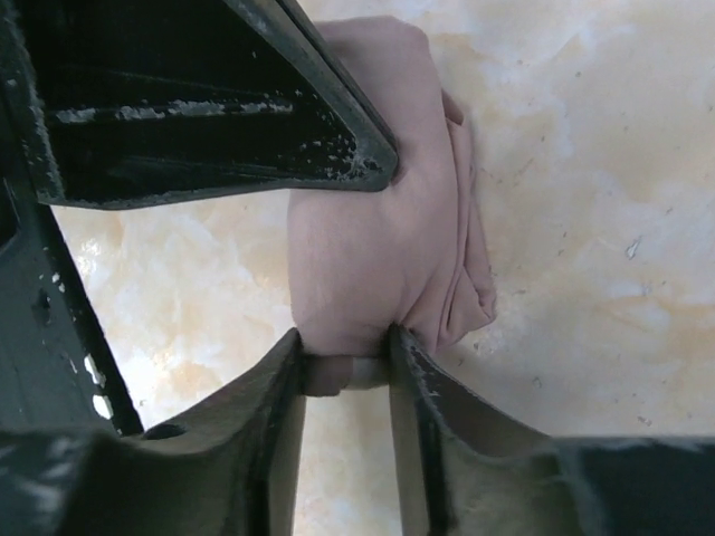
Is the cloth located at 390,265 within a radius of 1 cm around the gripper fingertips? no
